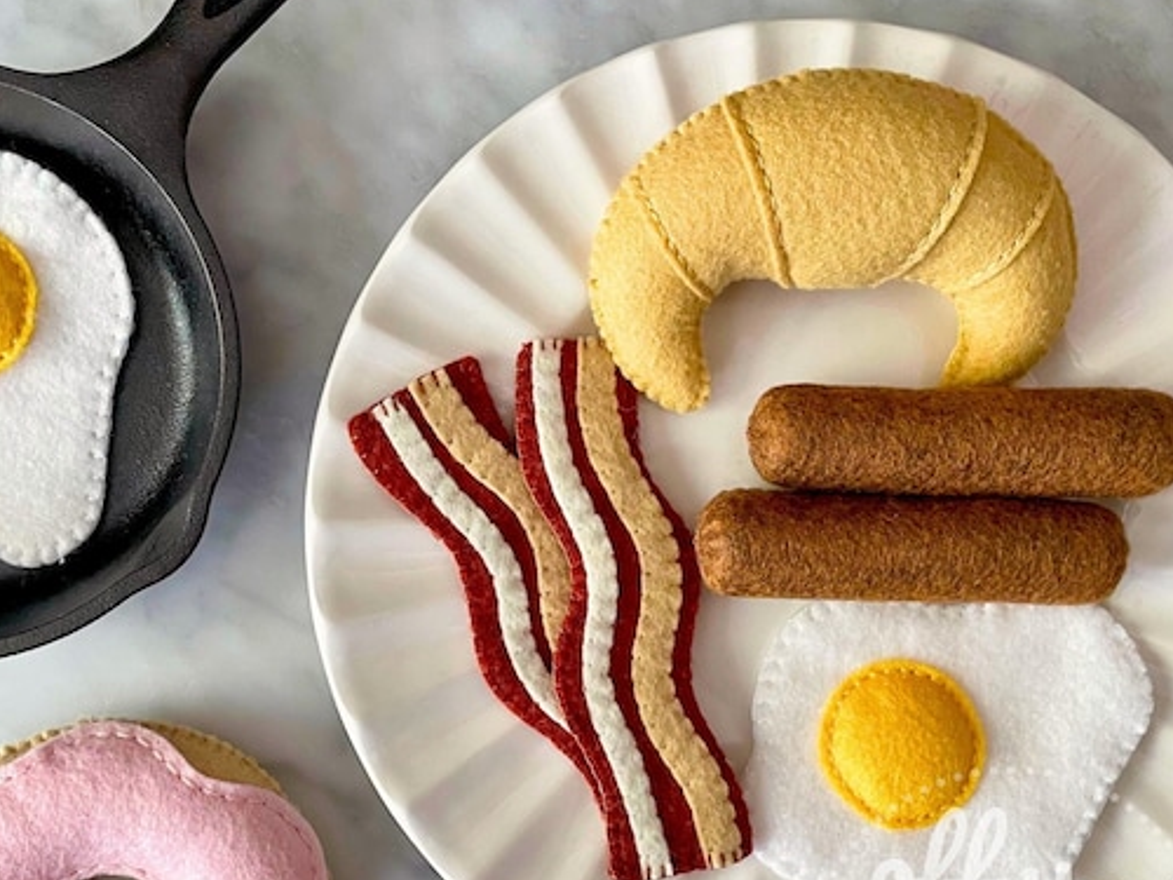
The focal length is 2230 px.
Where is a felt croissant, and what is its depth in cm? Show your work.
Position in the image: (834, 224)
Opposite edges: (594, 242), (1068, 205)
Size in pixels = sqrt((1068 - 594)**2 + (242 - 205)**2) = 475 px
Physical size ~ 10.2 cm
Distance = focal length * physical size / size in pixels = 2230 * 10.2 / 475 = 47.9 cm
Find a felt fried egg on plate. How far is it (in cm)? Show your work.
Position in the image: (939, 761)
Opposite edges: (761, 855), (1141, 662)
Size in pixels = sqrt((1141 - 761)**2 + (855 - 662)**2) = 426 px
Physical size ~ 9.6 cm
Distance = focal length * physical size / size in pixels = 2230 * 9.6 / 426 = 50.3 cm
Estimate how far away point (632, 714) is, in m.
0.50
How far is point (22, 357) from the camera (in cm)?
51.7
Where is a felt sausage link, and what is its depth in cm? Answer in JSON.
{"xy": [970, 442], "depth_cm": 48.5}
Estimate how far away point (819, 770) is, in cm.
50.5
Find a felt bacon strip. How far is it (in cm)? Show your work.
Position in the image: (625, 611)
Opposite edges: (559, 343), (690, 869)
Size in pixels = sqrt((690 - 559)**2 + (869 - 343)**2) = 542 px
Physical size ~ 12.2 cm
Distance = focal length * physical size / size in pixels = 2230 * 12.2 / 542 = 50.2 cm
